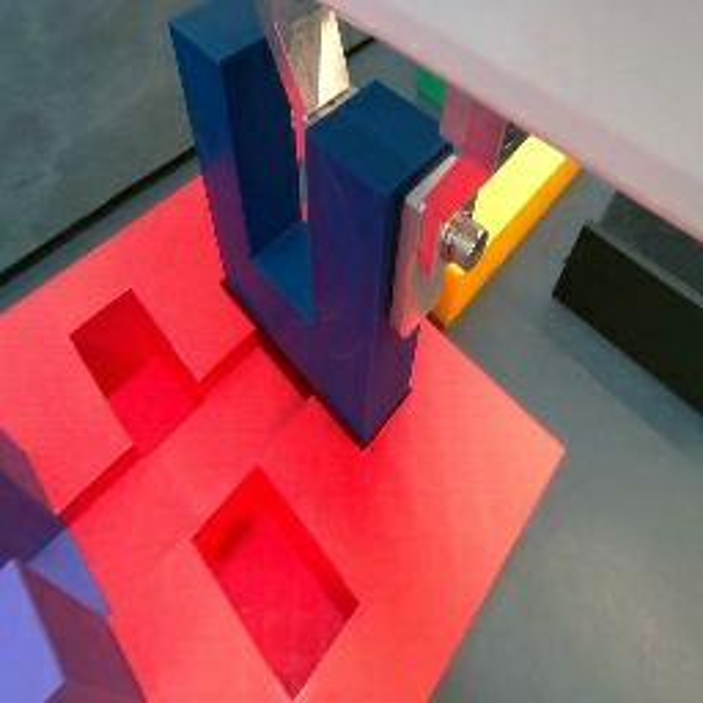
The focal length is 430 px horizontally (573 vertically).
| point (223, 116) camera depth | 0.16 m. |
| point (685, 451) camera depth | 0.25 m. |
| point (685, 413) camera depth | 0.26 m. |
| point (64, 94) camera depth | 0.30 m. |
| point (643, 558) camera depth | 0.22 m. |
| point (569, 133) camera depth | 0.06 m. |
